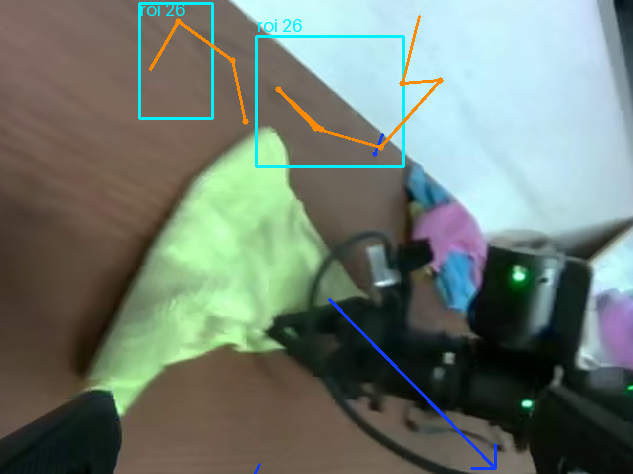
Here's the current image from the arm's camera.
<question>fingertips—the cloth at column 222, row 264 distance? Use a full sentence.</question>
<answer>The gap from the gripper tips to the cloth at column 222, row 264 is around 246 mm.</answer>
